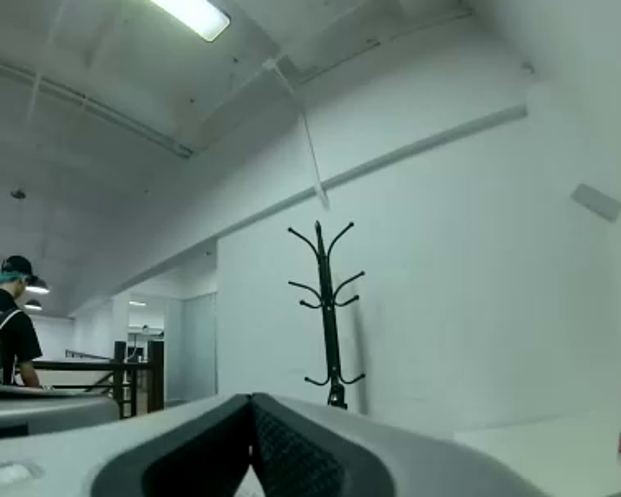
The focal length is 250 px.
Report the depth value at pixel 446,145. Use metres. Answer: ~1.40 meters.
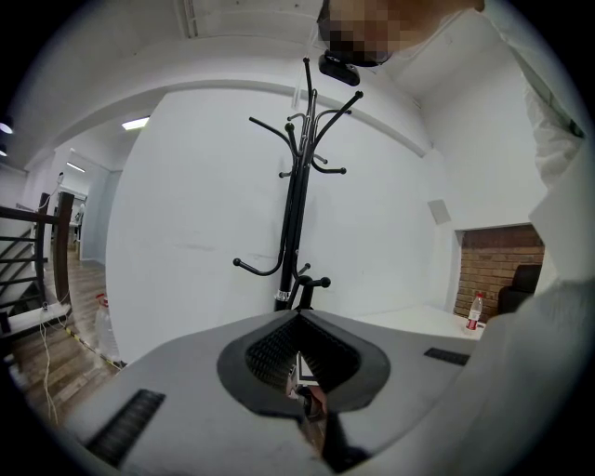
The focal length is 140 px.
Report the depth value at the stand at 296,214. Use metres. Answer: ~0.39 meters.
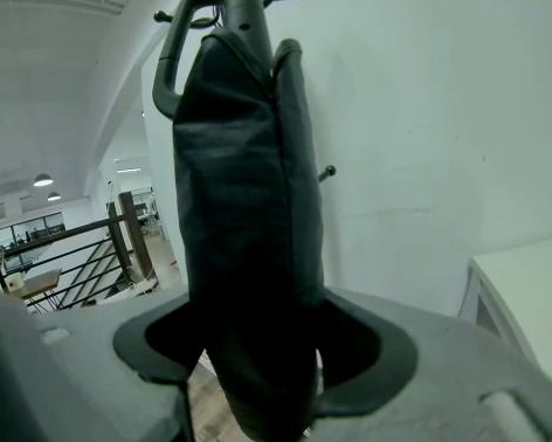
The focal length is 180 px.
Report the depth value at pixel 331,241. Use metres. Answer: ~0.61 meters.
